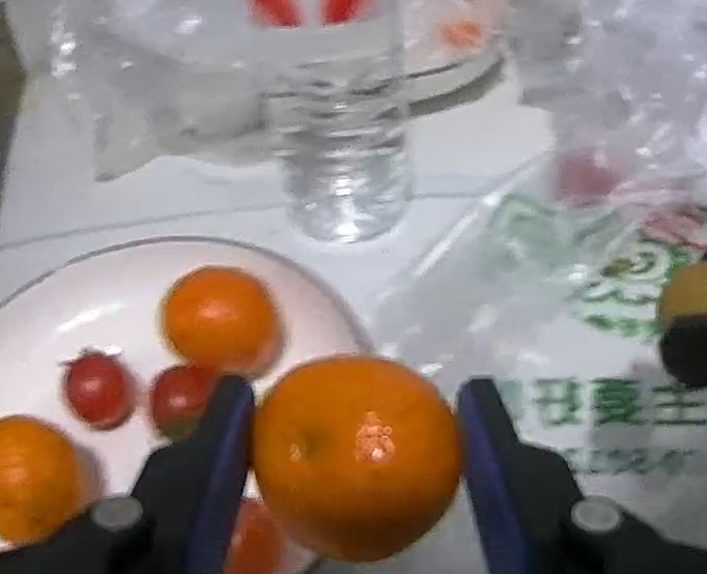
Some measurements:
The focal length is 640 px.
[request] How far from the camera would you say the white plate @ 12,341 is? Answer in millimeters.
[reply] approximately 241 millimeters
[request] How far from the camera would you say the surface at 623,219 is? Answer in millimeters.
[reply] approximately 254 millimeters
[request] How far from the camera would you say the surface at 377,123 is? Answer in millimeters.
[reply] approximately 268 millimeters
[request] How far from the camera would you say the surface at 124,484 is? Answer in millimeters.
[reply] approximately 208 millimeters
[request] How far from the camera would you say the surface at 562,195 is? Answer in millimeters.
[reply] approximately 267 millimeters
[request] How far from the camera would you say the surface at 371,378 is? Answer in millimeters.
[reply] approximately 113 millimeters
